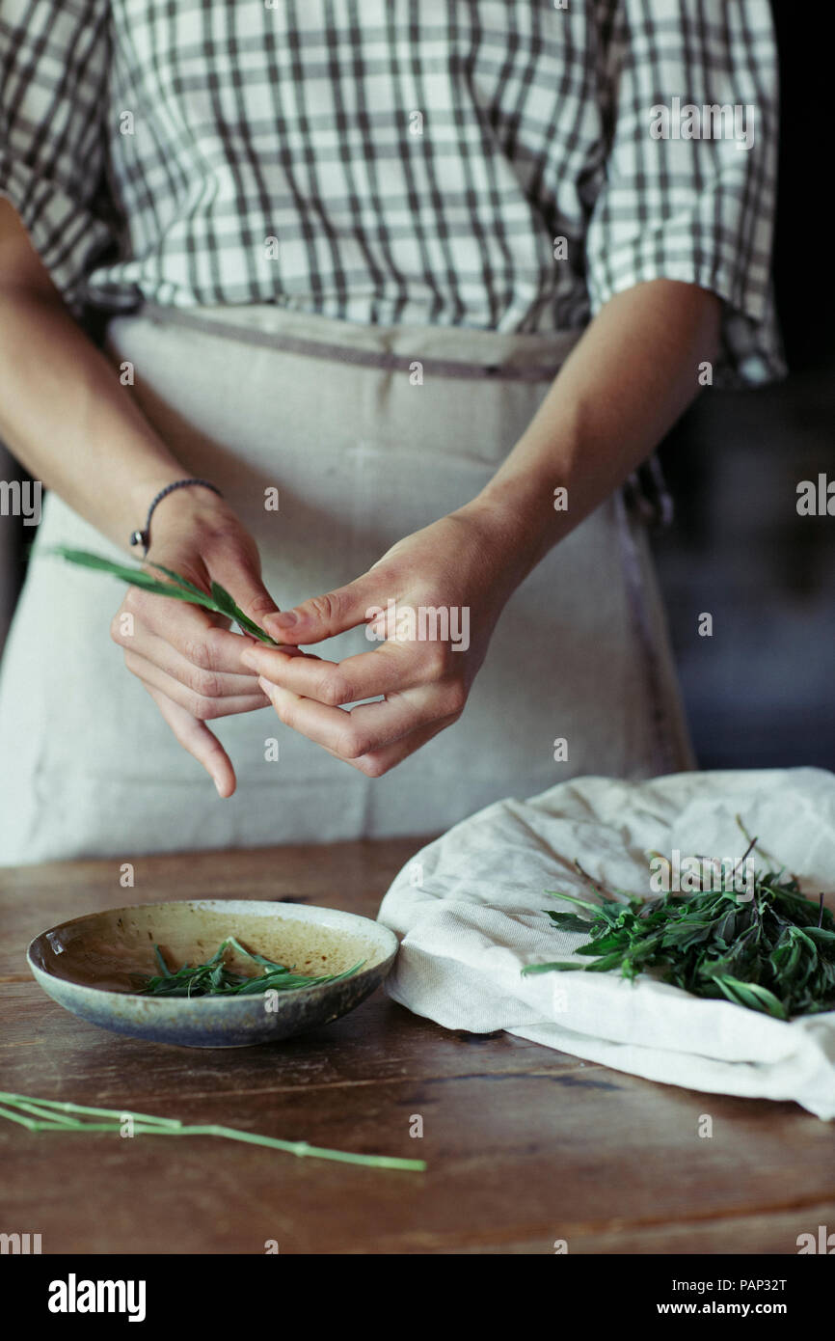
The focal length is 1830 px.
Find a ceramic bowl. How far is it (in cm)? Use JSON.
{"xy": [193, 939], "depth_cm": 91.9}
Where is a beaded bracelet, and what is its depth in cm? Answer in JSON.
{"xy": [161, 495], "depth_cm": 110.0}
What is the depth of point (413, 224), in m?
1.284
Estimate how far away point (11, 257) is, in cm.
126.9
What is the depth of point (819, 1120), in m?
0.774
